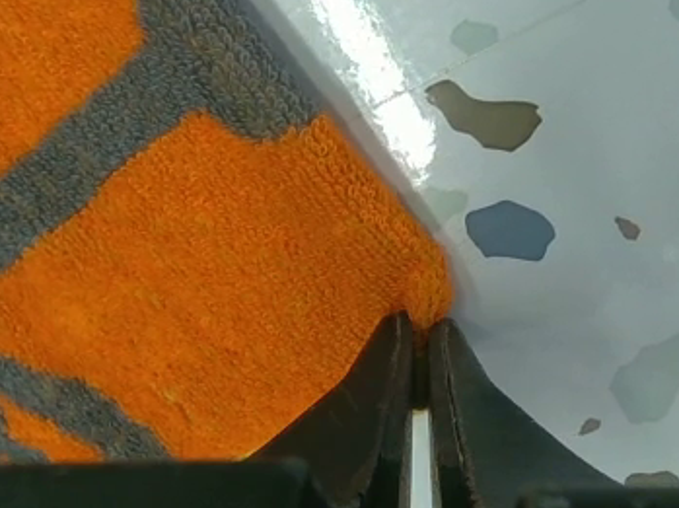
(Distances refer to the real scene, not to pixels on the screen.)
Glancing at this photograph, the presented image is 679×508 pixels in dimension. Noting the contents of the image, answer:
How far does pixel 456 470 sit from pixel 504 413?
0.020 meters

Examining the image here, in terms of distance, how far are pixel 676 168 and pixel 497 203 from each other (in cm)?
3.1

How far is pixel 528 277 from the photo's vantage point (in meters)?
0.138

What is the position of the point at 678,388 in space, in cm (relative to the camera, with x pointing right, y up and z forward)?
(6.5, -2.6, 14.0)

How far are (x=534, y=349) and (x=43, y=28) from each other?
105 mm

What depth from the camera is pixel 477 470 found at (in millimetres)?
75

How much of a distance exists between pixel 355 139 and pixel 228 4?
0.100ft

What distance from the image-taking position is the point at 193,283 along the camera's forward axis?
0.153 metres

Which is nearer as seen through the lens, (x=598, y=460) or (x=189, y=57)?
(x=189, y=57)

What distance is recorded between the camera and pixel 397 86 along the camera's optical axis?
12.8 cm

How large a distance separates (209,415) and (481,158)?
81mm

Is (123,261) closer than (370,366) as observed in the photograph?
No

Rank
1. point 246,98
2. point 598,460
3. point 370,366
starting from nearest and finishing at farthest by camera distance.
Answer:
point 370,366 < point 246,98 < point 598,460

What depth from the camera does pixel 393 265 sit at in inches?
5.55

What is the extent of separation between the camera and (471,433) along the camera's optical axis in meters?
0.087

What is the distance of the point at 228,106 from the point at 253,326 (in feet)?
0.144

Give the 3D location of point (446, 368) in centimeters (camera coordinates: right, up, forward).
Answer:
(1.6, -1.7, 11.1)

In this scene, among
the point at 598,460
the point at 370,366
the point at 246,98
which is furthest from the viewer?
the point at 598,460

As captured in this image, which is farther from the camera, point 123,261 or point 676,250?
point 123,261

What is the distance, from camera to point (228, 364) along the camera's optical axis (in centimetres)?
15.9

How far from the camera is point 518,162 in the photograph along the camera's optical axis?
0.129 meters

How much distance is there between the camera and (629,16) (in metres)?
0.112

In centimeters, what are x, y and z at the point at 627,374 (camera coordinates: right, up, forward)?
(5.5, -2.3, 14.2)
